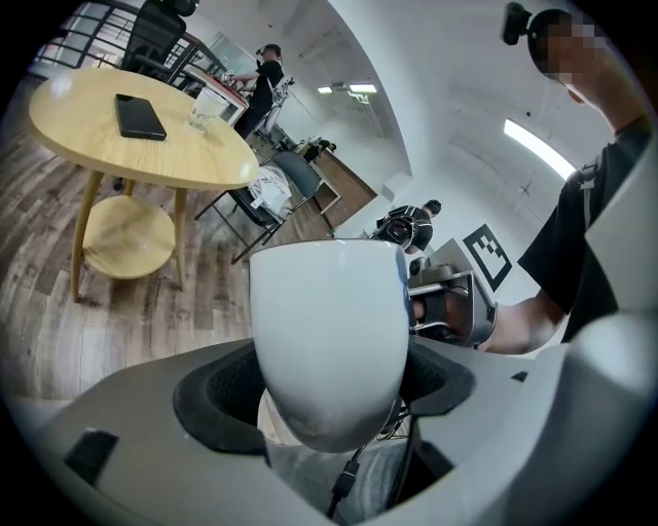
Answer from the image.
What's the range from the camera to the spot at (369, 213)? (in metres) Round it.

around 3.06 m

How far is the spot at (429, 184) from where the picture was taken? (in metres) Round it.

around 2.59 m

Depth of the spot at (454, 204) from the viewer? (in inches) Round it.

around 89 in

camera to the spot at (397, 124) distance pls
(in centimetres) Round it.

around 181 cm

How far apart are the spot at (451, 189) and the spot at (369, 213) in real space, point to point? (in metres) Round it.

around 1.69 m

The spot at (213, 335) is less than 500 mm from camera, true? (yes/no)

no

